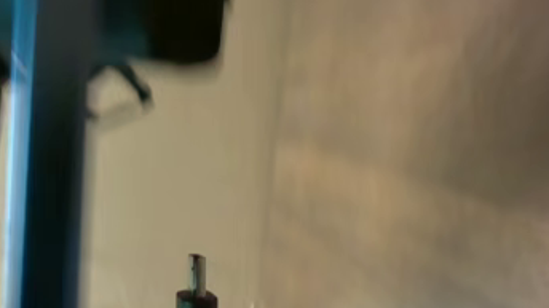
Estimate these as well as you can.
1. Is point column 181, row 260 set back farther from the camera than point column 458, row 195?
yes
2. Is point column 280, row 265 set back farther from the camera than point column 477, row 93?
yes
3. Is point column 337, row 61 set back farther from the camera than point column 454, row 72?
yes
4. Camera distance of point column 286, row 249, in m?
0.818
